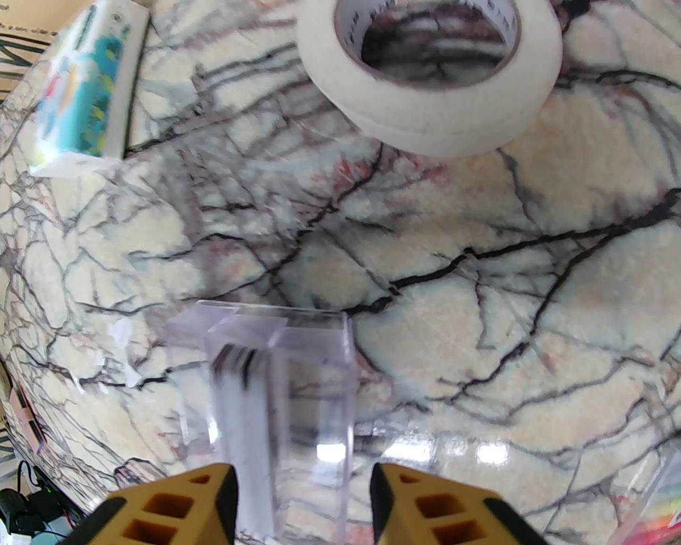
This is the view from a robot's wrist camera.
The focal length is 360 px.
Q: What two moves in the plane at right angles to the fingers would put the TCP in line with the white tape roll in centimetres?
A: Shift 3.8 cm right and 8.2 cm up.
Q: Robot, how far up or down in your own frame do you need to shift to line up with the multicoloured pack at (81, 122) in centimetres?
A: Shift 9.1 cm up to line up.
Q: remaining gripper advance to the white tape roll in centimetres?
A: I'd say 7.1 cm.
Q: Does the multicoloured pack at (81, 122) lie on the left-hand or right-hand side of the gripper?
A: Left, as far as I can tell.
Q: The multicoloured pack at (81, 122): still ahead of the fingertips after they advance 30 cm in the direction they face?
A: no
